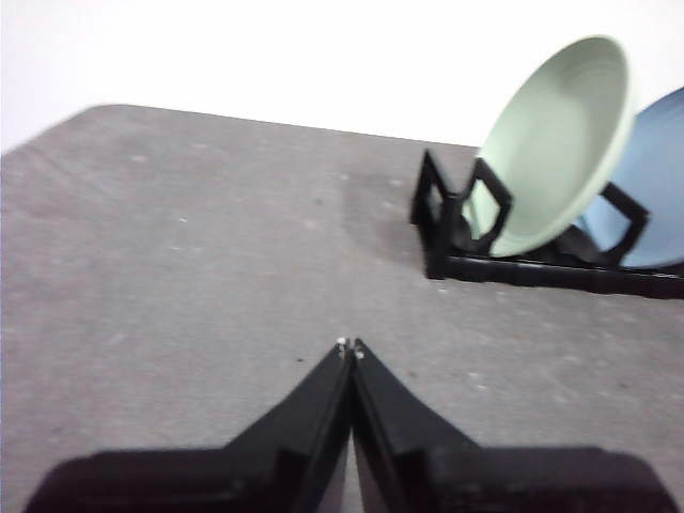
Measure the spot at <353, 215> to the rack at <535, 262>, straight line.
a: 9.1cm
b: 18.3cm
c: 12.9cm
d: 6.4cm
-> b
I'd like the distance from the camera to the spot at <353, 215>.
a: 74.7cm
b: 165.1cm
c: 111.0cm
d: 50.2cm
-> d
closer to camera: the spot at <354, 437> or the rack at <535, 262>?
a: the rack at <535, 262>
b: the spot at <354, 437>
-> b
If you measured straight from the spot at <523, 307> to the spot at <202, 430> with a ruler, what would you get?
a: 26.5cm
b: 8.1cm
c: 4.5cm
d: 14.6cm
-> a
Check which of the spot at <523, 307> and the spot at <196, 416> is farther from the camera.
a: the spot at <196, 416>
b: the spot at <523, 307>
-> b
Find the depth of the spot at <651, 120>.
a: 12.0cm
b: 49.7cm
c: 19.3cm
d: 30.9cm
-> b
